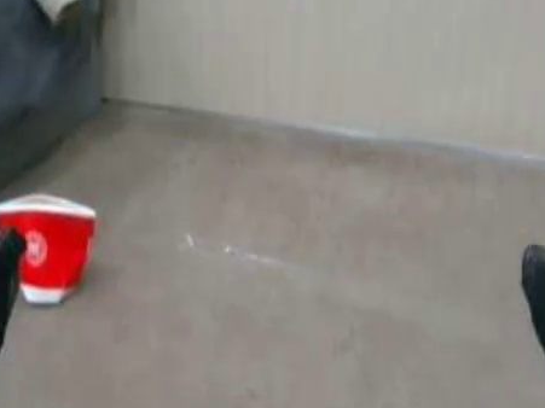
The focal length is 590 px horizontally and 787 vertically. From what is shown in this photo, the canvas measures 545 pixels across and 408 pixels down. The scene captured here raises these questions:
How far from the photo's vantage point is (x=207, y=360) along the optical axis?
0.74m

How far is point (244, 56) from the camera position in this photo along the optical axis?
1.28m

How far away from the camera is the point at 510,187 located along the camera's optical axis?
1.10m

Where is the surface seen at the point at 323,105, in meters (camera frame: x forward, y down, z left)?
(1.263, -0.151, -0.104)

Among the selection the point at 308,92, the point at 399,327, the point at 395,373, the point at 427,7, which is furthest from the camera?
the point at 308,92

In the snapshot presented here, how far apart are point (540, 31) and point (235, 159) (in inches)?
22.85

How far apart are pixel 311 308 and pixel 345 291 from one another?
0.200 ft

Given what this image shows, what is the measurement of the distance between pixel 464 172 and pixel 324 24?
34.7cm

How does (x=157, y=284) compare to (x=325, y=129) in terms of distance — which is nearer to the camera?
(x=157, y=284)

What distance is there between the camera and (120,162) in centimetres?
115.7

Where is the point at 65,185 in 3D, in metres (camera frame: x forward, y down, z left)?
(1.089, -0.026, 0.387)

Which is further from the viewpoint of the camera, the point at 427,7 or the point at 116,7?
the point at 116,7

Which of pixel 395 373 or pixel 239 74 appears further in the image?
pixel 239 74

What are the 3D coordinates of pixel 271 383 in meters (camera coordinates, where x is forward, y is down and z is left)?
(0.708, 0.164, 0.002)

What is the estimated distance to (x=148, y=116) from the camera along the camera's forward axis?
1.34m

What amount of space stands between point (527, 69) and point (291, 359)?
26.84 inches

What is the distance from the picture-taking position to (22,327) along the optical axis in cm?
78.1

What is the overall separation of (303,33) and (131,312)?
0.62 m

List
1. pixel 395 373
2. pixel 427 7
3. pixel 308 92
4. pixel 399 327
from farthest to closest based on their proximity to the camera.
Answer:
pixel 308 92
pixel 427 7
pixel 399 327
pixel 395 373

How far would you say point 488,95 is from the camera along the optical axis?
46.09 inches

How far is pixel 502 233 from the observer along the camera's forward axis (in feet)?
3.22

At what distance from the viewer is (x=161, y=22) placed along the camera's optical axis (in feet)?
4.29

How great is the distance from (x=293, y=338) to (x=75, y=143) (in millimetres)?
671
